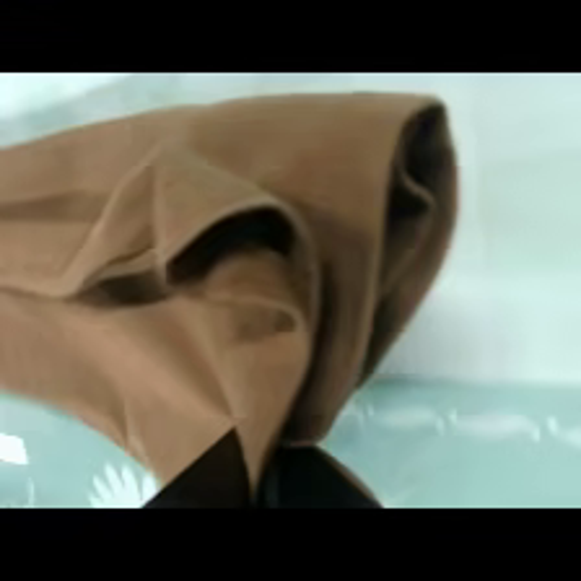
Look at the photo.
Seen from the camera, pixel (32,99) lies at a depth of 0.315 metres.
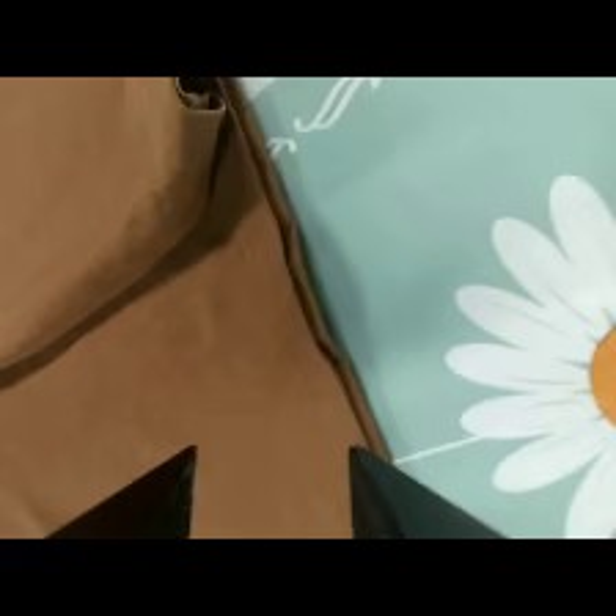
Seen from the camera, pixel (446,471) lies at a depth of 0.219 metres.
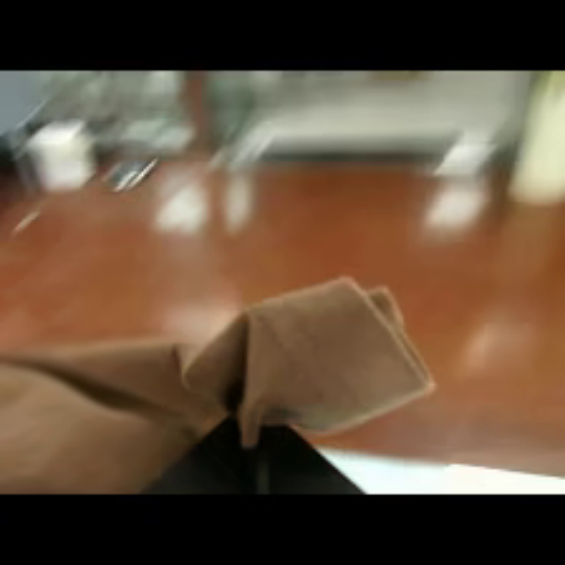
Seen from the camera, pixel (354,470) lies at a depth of 0.753 metres.
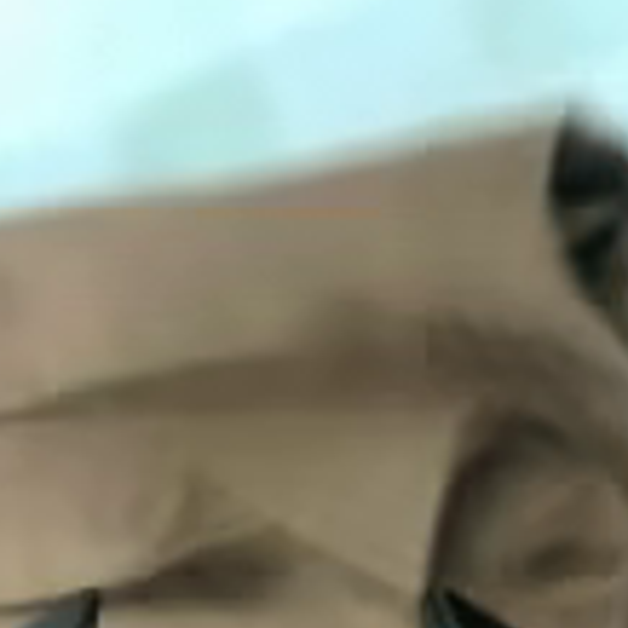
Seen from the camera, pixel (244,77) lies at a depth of 0.214 metres.
